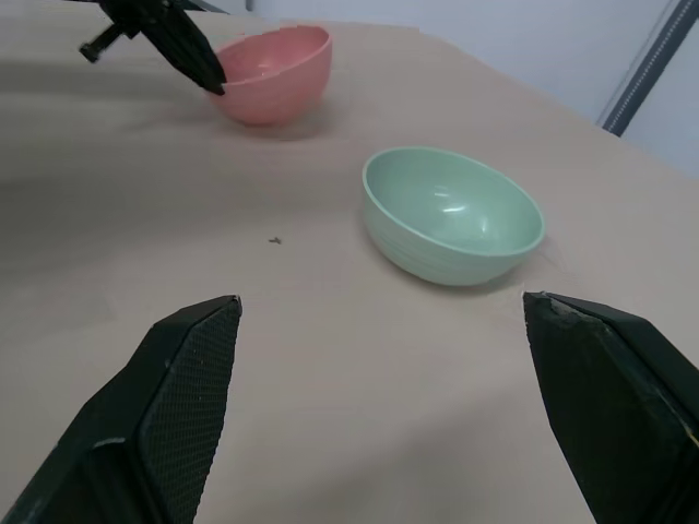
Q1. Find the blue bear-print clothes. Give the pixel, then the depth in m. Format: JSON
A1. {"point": null, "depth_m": null}

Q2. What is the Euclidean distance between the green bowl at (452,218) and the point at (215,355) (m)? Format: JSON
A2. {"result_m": 0.279}

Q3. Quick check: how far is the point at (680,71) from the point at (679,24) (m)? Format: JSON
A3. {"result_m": 0.077}

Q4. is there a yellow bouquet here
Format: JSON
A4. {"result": false}

